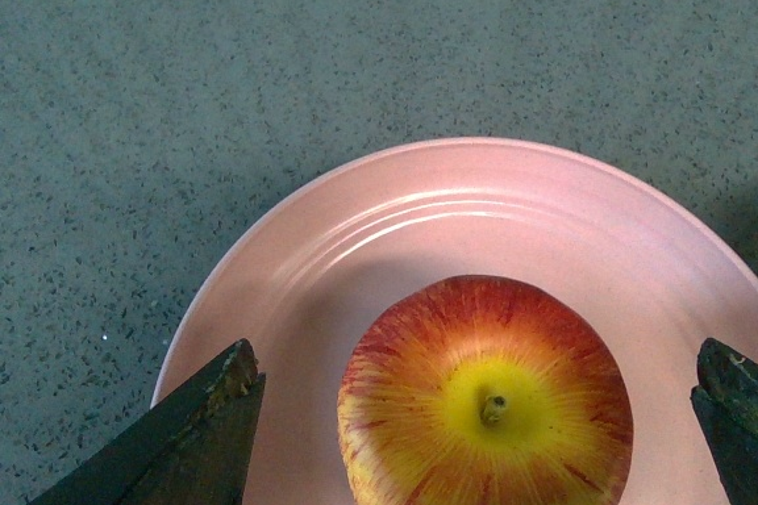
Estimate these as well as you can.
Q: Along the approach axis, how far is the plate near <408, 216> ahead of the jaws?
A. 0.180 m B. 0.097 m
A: B
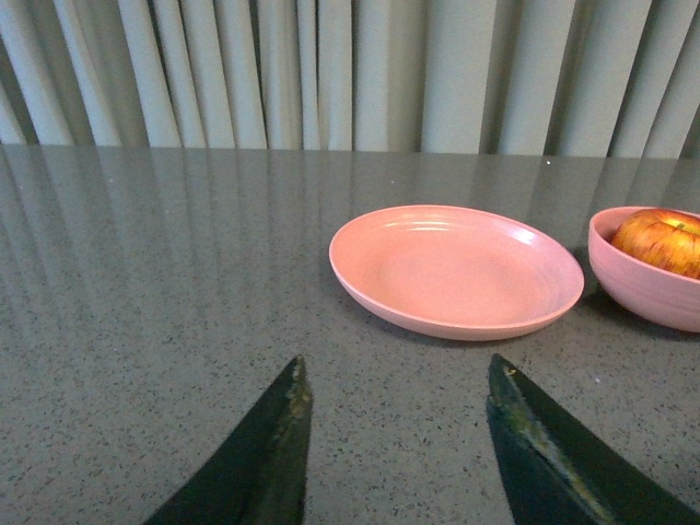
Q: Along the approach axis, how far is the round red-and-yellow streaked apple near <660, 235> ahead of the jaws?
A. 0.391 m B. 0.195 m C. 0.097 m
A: B
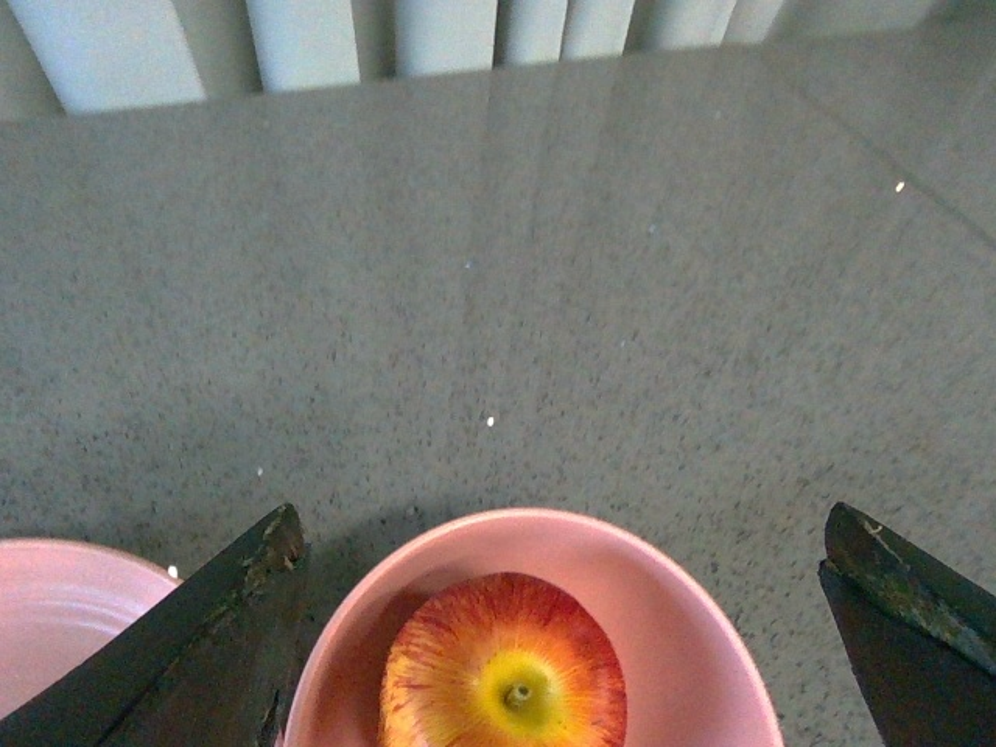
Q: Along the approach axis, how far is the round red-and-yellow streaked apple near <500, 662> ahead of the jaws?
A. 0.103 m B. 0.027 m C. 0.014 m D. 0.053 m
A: B
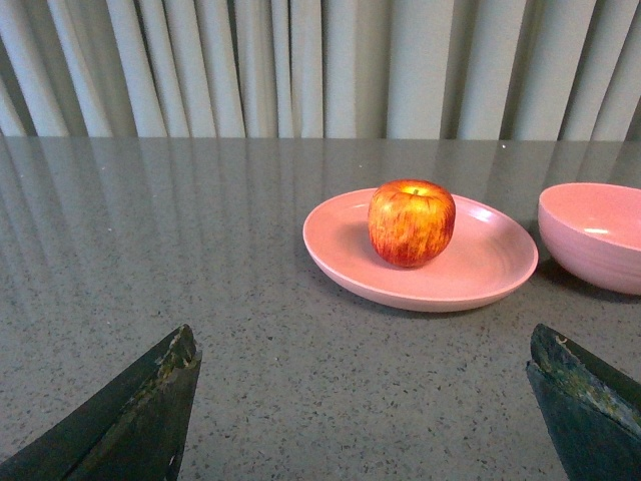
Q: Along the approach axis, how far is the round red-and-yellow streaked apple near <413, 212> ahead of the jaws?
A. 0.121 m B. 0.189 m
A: B
